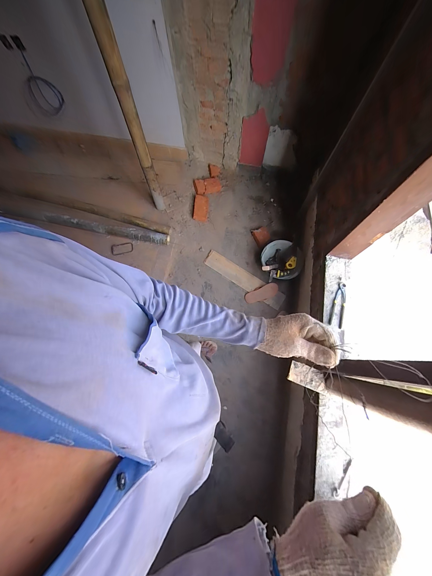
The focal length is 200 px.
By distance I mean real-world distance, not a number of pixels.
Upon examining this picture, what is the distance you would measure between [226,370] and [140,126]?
1.45 metres

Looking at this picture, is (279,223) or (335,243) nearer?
(335,243)

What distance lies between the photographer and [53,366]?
0.15m

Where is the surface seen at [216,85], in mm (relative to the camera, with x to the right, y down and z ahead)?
(4, -1313, 1323)

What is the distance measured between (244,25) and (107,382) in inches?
61.19

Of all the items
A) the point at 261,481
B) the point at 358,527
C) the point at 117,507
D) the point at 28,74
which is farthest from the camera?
the point at 28,74

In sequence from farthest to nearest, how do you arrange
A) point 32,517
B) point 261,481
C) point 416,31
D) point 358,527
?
1. point 261,481
2. point 416,31
3. point 358,527
4. point 32,517

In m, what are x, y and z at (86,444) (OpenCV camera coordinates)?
(-0.092, 0.111, 0.145)

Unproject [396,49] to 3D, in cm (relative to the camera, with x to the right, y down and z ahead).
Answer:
(62.1, -81.8, 70.2)

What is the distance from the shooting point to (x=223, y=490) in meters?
0.98

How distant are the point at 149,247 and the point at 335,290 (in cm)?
120.1

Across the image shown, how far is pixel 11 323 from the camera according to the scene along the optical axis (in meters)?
0.14

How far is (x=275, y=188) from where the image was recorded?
1.76 metres

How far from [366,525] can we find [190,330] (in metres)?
0.32

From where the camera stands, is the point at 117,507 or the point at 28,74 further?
the point at 28,74

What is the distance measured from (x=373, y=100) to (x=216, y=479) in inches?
73.57

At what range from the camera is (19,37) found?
114.4 centimetres

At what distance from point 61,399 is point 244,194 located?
175.1 centimetres

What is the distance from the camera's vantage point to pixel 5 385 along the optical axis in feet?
0.39

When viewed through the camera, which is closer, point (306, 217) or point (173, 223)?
point (306, 217)

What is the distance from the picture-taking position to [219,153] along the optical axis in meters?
1.62

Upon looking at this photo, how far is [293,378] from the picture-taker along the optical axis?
842mm

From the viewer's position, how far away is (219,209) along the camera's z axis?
160.2 cm
